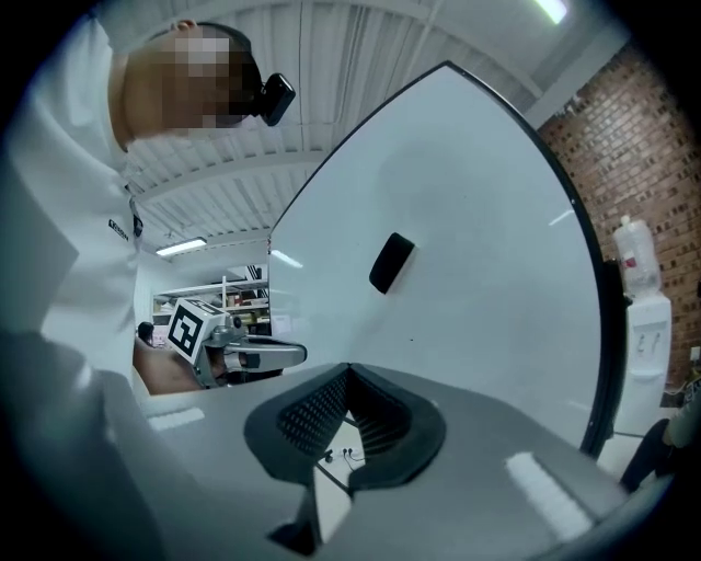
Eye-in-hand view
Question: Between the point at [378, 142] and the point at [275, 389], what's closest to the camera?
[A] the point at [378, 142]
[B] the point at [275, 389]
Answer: B

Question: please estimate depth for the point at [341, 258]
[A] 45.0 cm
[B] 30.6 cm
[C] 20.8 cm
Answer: A

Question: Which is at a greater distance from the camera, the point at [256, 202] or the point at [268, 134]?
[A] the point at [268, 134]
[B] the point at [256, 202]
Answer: B

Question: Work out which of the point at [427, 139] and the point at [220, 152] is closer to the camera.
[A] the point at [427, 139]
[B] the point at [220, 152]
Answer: A

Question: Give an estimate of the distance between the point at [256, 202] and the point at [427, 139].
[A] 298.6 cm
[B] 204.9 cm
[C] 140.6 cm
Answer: A

